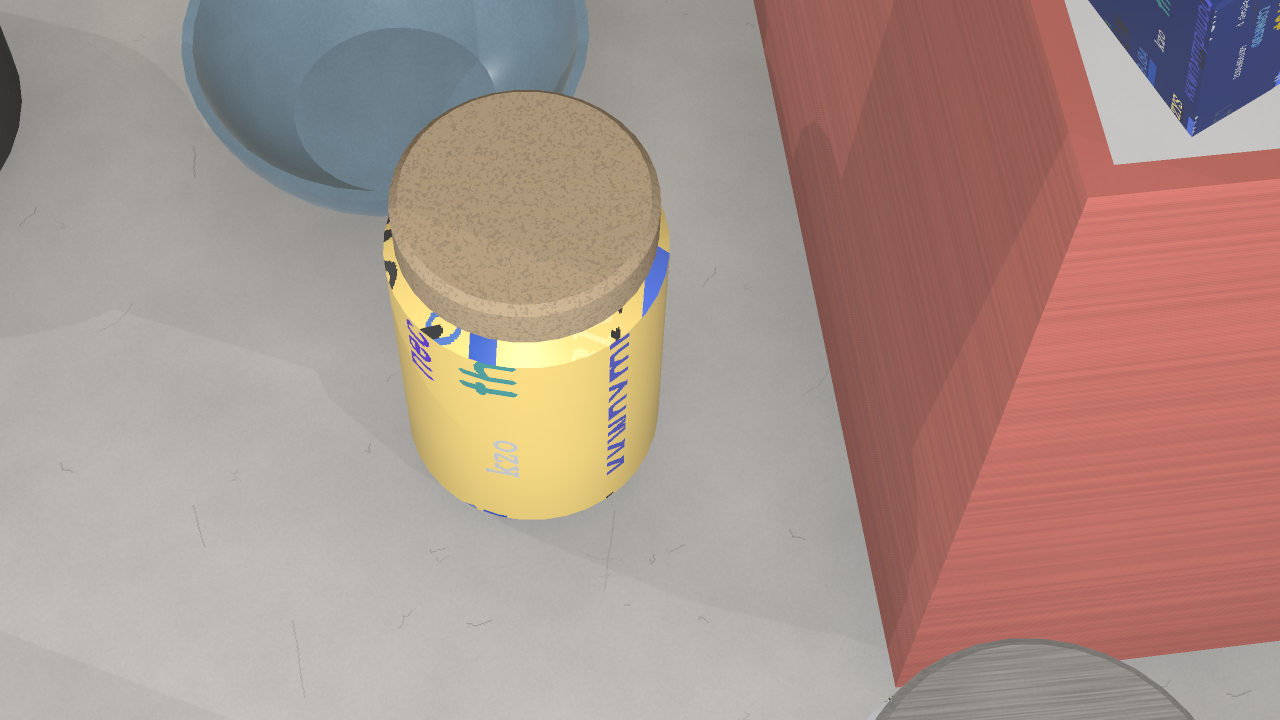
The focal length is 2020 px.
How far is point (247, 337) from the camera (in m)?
0.551
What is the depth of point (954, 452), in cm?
41.9
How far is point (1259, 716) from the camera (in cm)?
50.6
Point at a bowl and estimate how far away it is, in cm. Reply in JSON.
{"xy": [363, 79], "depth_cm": 58.9}
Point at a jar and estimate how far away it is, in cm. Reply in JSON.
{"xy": [528, 300], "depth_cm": 43.5}
